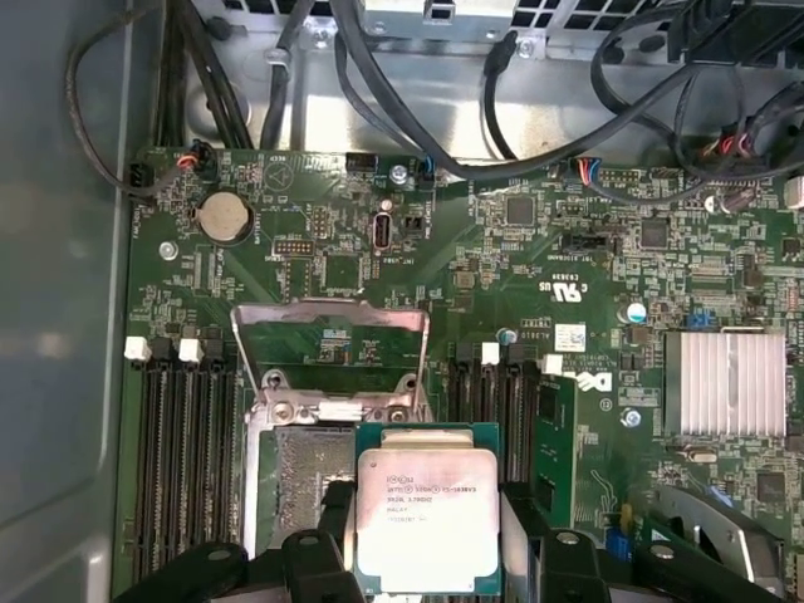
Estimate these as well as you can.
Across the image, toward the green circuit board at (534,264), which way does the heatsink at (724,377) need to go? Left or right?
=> Left.
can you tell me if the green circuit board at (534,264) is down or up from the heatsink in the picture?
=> Up.
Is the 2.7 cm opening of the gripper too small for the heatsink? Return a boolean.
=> True
